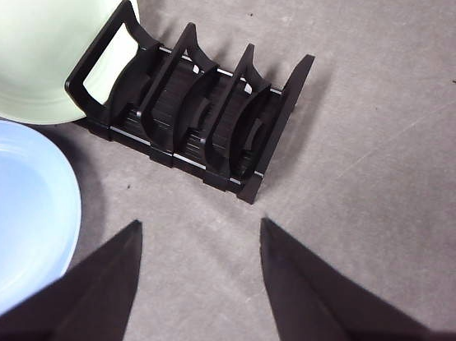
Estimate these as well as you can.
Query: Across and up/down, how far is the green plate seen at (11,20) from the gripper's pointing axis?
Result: Move the gripper 16.6 centimeters to the left and 5.3 centimeters up.
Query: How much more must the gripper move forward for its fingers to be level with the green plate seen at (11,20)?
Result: Around 24.2 centimeters forward.
